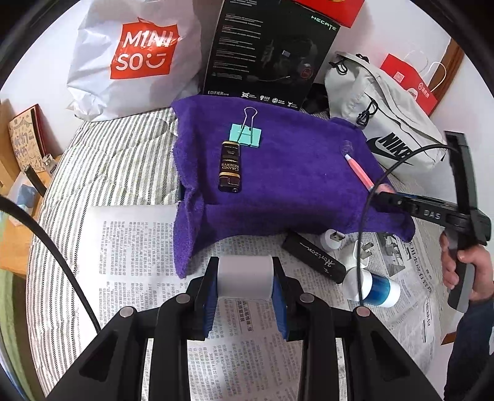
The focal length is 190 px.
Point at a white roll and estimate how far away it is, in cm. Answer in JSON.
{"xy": [244, 277], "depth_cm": 10.0}
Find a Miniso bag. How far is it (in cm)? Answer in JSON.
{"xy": [127, 71], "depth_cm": 15.9}
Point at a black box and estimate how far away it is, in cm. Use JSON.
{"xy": [278, 59], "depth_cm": 24.9}
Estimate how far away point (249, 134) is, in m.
0.242
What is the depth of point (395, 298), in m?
0.152
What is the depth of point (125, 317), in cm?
6.0
